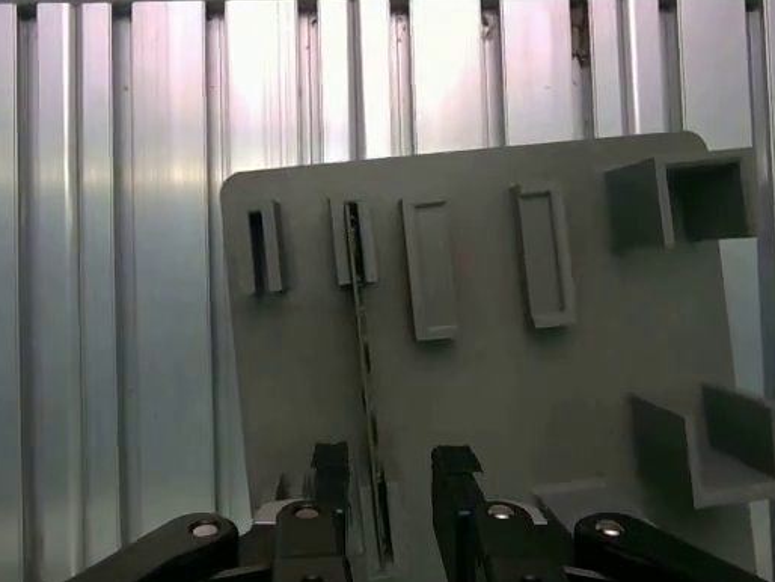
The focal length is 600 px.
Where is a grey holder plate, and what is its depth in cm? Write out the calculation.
Pixel: (523, 312)
Edges: (240, 383), (729, 348)
Size in pixels = sqrt((729 - 240)**2 + (383 - 348)**2) = 490 px
True size ~ 20.4 cm
Distance from the camera = focal length * true size / size in pixels = 600 * 20.4 / 490 = 25.0 cm
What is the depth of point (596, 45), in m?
0.261
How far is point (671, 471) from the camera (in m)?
0.221
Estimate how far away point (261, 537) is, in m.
0.109
